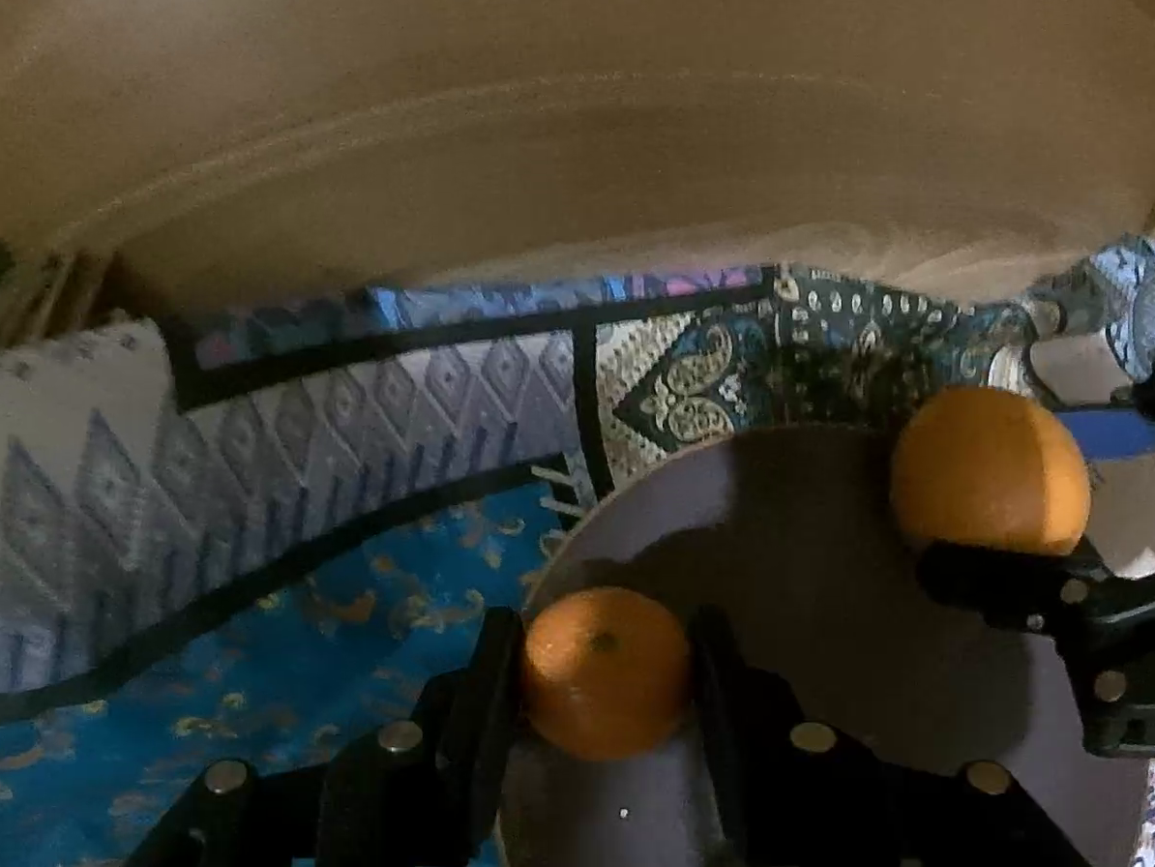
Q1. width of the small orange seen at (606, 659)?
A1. 0.030m.

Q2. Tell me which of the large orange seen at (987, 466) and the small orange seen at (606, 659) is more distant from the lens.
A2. The large orange.

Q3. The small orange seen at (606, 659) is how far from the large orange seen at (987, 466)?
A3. 0.108m.

